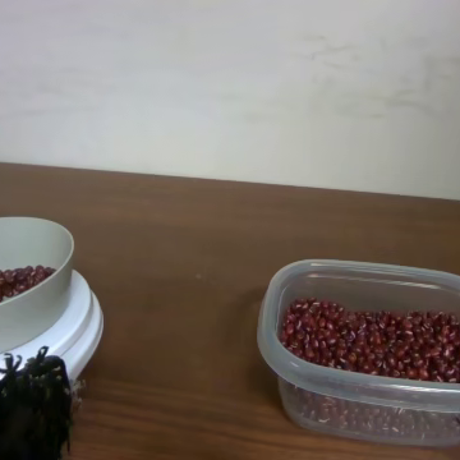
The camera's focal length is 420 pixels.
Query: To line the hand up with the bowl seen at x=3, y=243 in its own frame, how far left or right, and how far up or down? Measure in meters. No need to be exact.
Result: 0.22 meters left and 0.07 meters down
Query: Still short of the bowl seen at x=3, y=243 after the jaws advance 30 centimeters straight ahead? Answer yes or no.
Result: no
